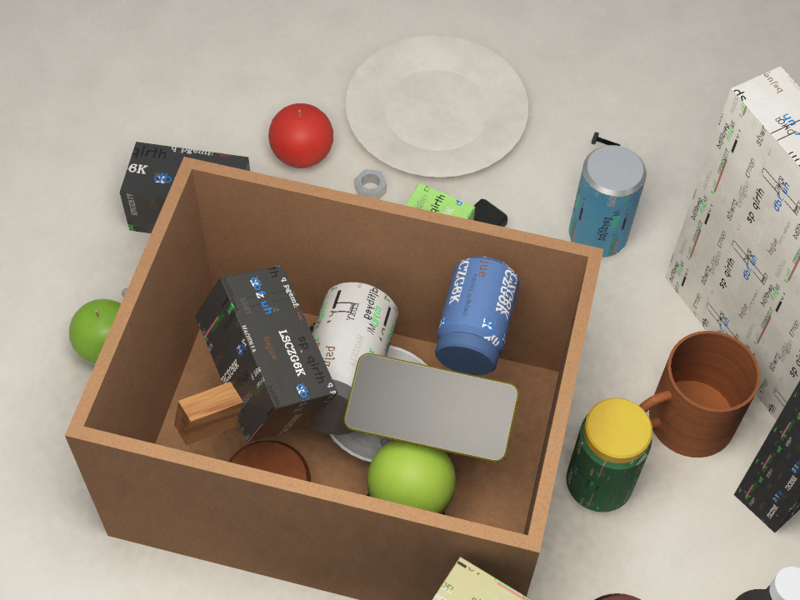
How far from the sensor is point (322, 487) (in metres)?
1.098

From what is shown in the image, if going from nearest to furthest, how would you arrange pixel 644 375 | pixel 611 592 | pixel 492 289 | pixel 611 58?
pixel 492 289 → pixel 611 592 → pixel 644 375 → pixel 611 58

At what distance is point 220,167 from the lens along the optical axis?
1.265 meters

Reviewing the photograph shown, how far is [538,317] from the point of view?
1.329m

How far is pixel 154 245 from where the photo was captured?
3.995 ft

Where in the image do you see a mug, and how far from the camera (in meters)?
[707, 383], 1.399 meters

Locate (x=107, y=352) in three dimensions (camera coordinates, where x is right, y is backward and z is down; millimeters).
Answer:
(-250, -1159, 45)

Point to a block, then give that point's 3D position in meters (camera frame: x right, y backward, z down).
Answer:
[207, 413], at (-0.168, -1.181, 0.099)

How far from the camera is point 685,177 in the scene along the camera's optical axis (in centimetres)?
154.6

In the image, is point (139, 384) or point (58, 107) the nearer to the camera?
point (139, 384)

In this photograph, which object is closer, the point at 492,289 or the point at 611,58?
the point at 492,289

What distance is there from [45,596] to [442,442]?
405 mm

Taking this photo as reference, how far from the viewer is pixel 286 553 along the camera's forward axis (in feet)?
4.005

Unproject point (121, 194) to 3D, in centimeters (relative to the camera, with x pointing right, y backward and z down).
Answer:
(-29.5, -143.3, -11.2)

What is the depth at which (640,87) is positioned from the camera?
161.5 cm

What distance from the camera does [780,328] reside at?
1.303 metres

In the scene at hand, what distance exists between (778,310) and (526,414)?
0.889 feet

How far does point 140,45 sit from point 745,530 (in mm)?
897

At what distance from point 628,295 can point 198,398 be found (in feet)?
1.681
